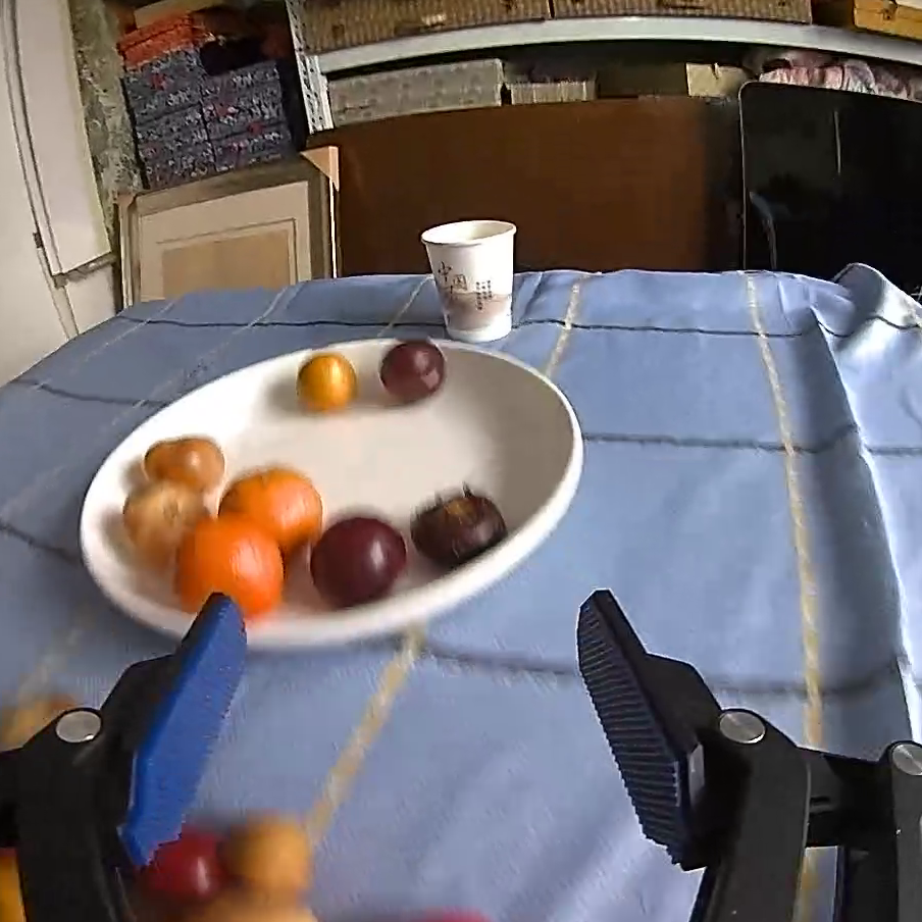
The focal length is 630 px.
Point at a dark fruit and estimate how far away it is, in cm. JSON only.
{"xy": [356, 559], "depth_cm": 23.6}
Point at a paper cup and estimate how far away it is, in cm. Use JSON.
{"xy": [469, 255], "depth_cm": 44.8}
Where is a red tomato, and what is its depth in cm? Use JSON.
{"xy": [186, 868], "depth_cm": 14.3}
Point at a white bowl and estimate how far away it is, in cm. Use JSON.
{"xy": [498, 430], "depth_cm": 34.6}
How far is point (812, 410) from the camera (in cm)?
33.1
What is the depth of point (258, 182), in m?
1.33
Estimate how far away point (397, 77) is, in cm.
121.4
